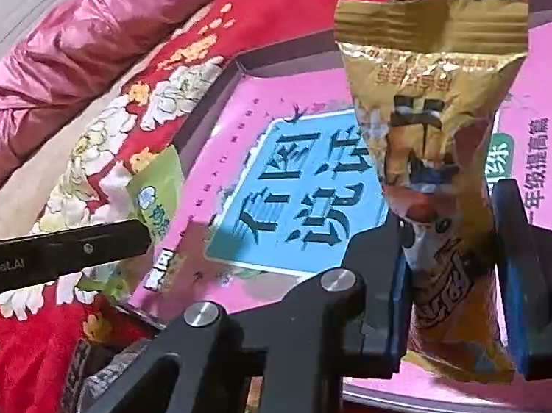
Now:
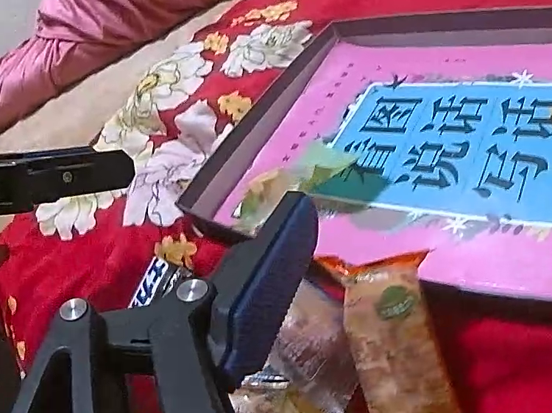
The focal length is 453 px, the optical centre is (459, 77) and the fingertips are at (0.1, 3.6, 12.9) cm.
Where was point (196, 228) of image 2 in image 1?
[113, 304]
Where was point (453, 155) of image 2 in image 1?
[346, 202]
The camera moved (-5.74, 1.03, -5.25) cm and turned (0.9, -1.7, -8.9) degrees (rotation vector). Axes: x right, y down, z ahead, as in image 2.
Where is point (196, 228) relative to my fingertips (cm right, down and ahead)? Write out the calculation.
Match in image 1: (113, 304)
Lens distortion: too large to triangulate
Estimated depth: about 24.7 cm
Right of the camera: about -17.1 cm
Down from the camera: about 9.9 cm
Offset = (right, down, depth) - fingertips = (-17.1, 9.9, 24.7) - (0.1, 3.6, 12.9) = (-17.2, 6.3, 11.8) cm
Between the fingers? no
